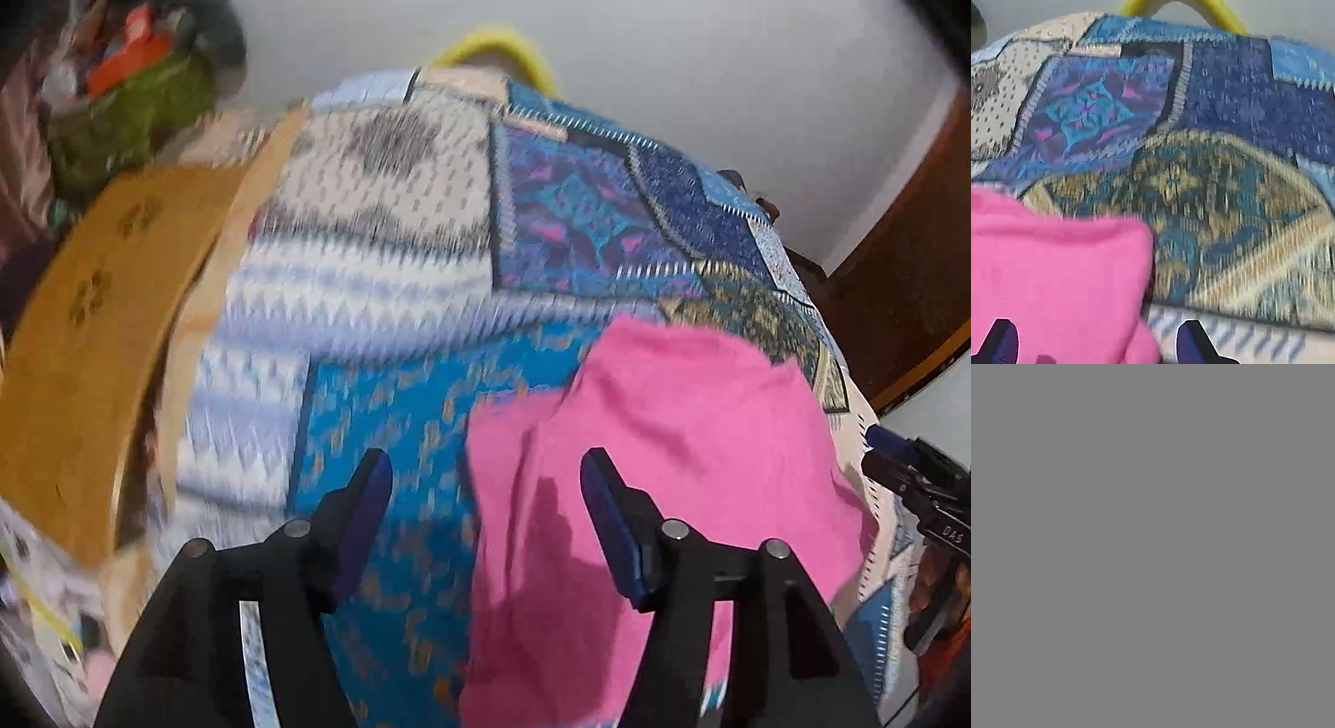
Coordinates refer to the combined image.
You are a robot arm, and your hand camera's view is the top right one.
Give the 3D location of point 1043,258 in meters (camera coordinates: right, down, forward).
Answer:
(-0.064, 0.044, 0.189)

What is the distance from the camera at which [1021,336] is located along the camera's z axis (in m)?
0.150

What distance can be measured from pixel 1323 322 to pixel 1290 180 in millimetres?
112

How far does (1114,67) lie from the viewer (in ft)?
1.573

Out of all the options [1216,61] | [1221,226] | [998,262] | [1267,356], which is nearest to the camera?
[1267,356]

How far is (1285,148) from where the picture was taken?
13.77 inches

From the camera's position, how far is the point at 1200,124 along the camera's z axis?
37.0cm

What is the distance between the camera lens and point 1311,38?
1.105 metres

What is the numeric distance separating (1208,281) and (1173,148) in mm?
136

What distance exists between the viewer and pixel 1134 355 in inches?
5.97

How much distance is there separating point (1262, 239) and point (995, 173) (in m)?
0.287

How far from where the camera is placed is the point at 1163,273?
0.190 meters

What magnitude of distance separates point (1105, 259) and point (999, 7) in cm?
151.4

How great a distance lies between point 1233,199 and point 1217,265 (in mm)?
51

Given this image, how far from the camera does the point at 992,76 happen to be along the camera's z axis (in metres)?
0.500

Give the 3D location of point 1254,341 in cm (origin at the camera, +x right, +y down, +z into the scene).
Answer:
(5.6, 7.9, 15.9)

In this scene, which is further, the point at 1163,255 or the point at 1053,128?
the point at 1053,128

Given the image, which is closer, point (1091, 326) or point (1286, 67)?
point (1091, 326)

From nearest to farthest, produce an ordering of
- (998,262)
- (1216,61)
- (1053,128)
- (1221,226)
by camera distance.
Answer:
(998,262)
(1221,226)
(1053,128)
(1216,61)

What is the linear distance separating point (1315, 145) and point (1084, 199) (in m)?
0.260

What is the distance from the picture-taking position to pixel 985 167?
38.7 cm

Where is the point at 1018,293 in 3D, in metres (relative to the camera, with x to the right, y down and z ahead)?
(-0.074, 0.060, 0.171)

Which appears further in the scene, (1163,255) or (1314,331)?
(1163,255)
